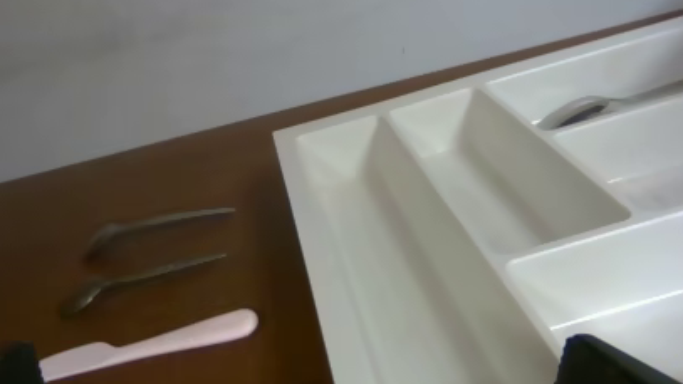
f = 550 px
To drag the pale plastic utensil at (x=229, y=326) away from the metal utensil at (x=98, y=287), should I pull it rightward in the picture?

Yes

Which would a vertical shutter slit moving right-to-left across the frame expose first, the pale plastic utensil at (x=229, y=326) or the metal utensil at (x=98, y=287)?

The pale plastic utensil

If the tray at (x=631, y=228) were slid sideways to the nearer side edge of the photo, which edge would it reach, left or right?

Right

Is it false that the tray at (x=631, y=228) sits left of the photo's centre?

Yes

